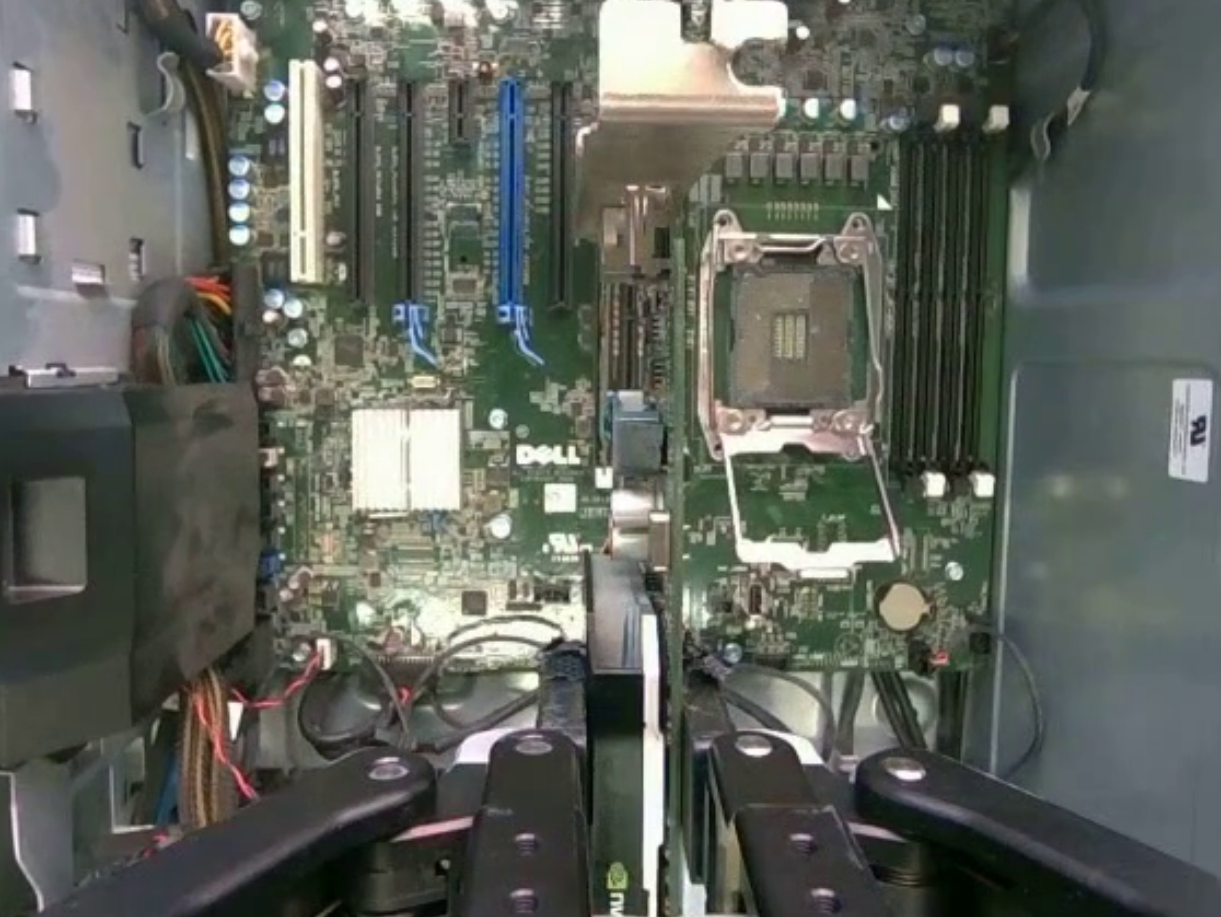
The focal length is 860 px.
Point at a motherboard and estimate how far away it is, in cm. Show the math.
Pixel: (729, 388)
Endpoints: (263, 296), (998, 296)
Size in pixels = 998 - 263 = 735 px
True size ~ 30.2 cm
Depth = focal length * true size / size in pixels = 860 * 30.2 / 735 = 35.3 cm
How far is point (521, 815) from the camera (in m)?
0.088
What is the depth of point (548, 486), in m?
0.358
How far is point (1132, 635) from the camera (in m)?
0.274
